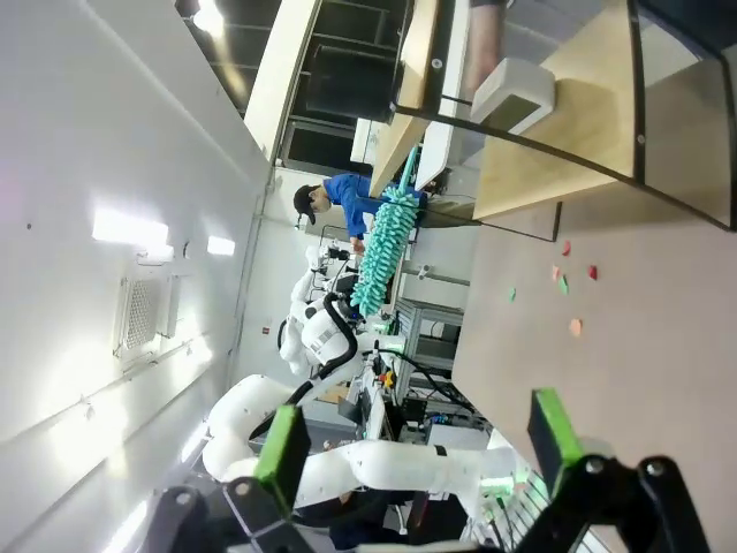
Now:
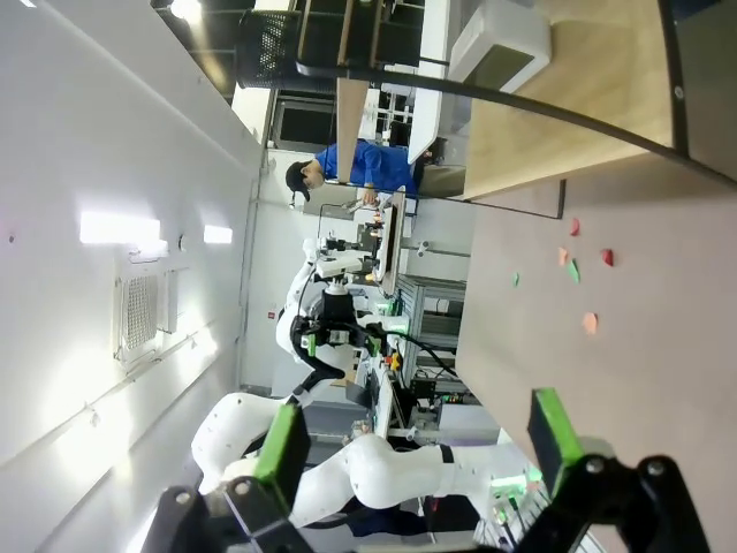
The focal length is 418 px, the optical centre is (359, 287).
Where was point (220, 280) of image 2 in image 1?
[219, 291]
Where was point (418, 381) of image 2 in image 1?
[410, 400]
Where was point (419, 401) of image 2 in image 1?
[408, 422]
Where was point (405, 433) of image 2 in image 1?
hidden
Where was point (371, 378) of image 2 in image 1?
[363, 396]
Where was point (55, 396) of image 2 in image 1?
[54, 386]
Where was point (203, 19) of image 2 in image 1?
[225, 32]
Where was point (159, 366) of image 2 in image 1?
[155, 369]
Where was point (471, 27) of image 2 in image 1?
[493, 78]
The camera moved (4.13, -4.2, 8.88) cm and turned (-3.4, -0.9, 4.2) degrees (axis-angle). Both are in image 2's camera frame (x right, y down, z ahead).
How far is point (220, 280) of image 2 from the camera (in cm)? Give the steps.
Match in image 1: (219, 291)
Lens distortion: small
Corrected for the turn = (219, 291) rotated by (3.4, 0.9, -4.2) degrees = (226, 276)
Shift in x = 226 - 220 = 6 px, too small to triangulate
Depth by eye ≈ 474.1 cm
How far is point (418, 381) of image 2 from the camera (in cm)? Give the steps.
Match in image 1: (410, 400)
Lens distortion: small
Corrected for the turn = (410, 400) rotated by (3.4, 0.9, -4.2) degrees = (423, 370)
Shift in y = 370 - 381 = -11 px
Pixels from centre = 370 - 287 = 83 px
Depth = (focal length × move down - pixels from centre × move ahead) / shift = (418 × (-4.2) - 83 × 8.88) / (-11) = (-1755.6 - 737.04) / (-11) = -2492.64 / (-11) = 226.6 cm
